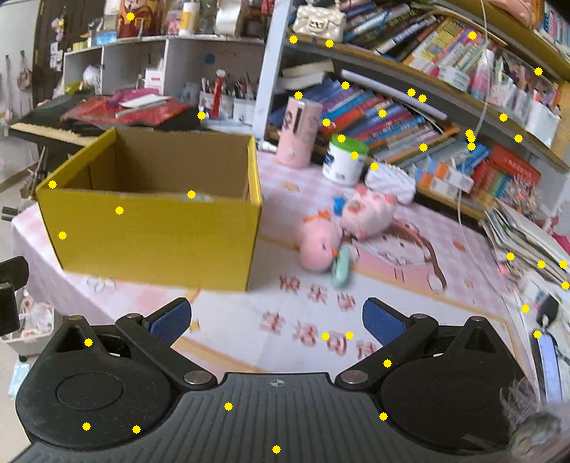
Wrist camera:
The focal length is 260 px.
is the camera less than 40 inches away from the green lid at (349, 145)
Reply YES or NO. YES
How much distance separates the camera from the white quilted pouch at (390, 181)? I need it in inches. 22.2 inches
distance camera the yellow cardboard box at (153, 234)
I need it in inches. 9.1 inches
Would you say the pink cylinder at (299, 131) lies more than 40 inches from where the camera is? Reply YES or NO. NO
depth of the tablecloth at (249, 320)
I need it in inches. 10.6 inches
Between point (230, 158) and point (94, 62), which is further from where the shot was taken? Point (94, 62)
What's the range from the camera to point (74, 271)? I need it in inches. 9.9 inches
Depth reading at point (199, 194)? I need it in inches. 17.1 inches
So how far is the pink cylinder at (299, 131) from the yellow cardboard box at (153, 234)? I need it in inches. 17.4 inches
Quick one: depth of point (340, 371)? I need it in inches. 9.3 inches
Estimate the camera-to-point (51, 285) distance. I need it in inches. 11.7 inches
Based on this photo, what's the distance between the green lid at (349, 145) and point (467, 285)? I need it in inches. 15.1 inches
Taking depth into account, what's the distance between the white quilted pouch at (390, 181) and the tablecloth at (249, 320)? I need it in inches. 18.5 inches
